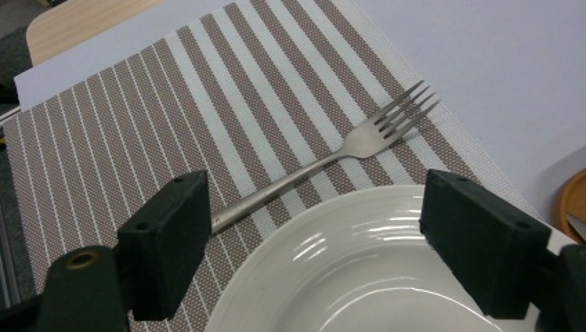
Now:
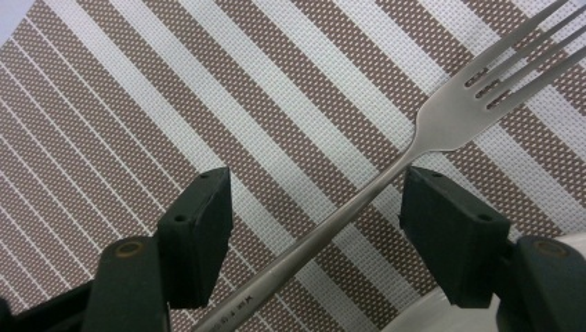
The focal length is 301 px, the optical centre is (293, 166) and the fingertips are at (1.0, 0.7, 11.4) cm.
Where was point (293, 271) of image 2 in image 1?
[250, 210]
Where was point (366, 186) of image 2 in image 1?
[308, 167]
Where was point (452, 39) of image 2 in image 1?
[370, 98]
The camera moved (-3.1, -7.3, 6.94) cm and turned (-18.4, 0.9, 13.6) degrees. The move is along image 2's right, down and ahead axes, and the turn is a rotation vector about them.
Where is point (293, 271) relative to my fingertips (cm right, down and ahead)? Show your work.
Same point in image 1: (250, 210)
Lens distortion: small
Without the rotation = (250, 210) rotated by (18.4, -0.9, -13.6) degrees = (245, 123)
Disparity in y = 123 − 271 = -148 px
Pixels from centre = 123 − 166 = -43 px
Depth = (focal length × move down − pixels from centre × move ahead) ÷ disparity = (301 × (-7.3) − (-43) × 6.94) ÷ (-148) = (-2197.3 − (-298.42)) ÷ (-148) = -1898.88 ÷ (-148) = 12.8 cm
Right of the camera = (x − centre x) × depth ÷ focal length = (293 − 293) × 12.8 ÷ 301 = 0.0 cm
Down from the camera = (y − centre y) × depth ÷ focal length = (271 − 166) × 12.8 ÷ 301 = 4.5 cm
From the fingertips = (right, down, depth) − fingertips = (0.0, 4.5, 12.8) − (1.0, 0.7, 11.4) = (-1.0, 3.8, 1.4) cm
If I closed now, would that point be between the fingertips? no
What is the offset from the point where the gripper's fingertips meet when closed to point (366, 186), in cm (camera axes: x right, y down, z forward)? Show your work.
Same point in image 1: (308, 167)
Lens distortion: small
Without the rotation = (308, 167) rotated by (18.4, -0.9, -13.6) degrees = (292, 65)
Disparity in y = 65 − 186 = -121 px
Pixels from centre = 65 − 166 = -101 px
Depth = (focal length × move down − pixels from centre × move ahead) ÷ disparity = (301 × (-7.3) − (-101) × 6.94) ÷ (-121) = (-2197.3 − (-700.94)) ÷ (-121) = -1496.36 ÷ (-121) = 12.4 cm
Right of the camera = (x − centre x) × depth ÷ focal length = (366 − 293) × 12.4 ÷ 301 = 3.0 cm
Down from the camera = (y − centre y) × depth ÷ focal length = (186 − 166) × 12.4 ÷ 301 = 0.8 cm
From the fingertips = (right, down, depth) − fingertips = (3.0, 0.8, 12.4) − (1.0, 0.7, 11.4) = (2.0, 0.1, 1.0) cm
If I closed now, would that point be between the fingertips? maybe
